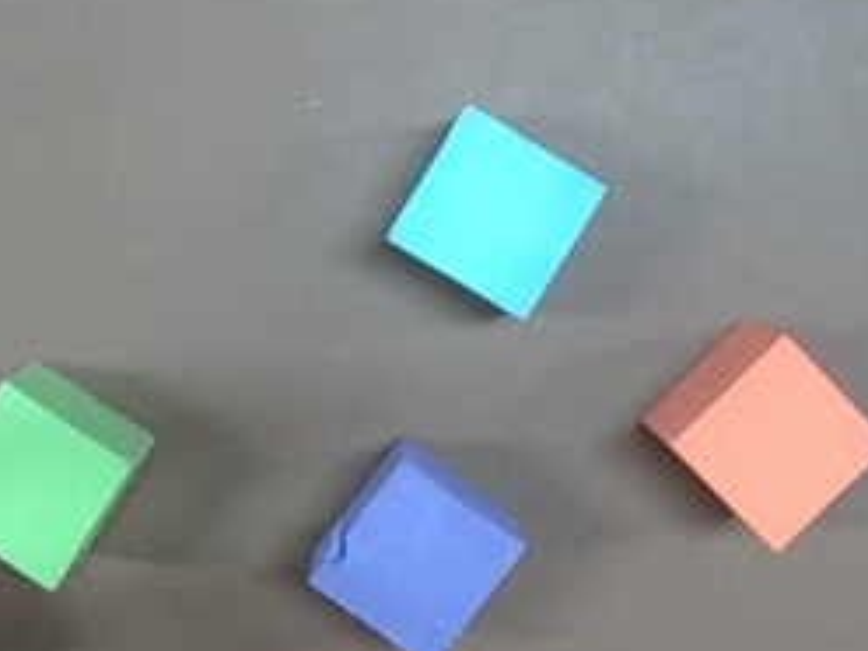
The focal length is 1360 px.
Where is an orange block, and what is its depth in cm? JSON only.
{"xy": [764, 421], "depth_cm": 50.6}
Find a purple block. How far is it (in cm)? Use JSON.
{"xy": [421, 544], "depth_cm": 51.7}
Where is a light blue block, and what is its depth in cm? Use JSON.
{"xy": [498, 211], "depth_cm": 49.9}
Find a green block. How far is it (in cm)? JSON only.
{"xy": [47, 463], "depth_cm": 51.3}
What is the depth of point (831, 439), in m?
0.506
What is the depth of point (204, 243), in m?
0.563
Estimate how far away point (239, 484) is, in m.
0.576
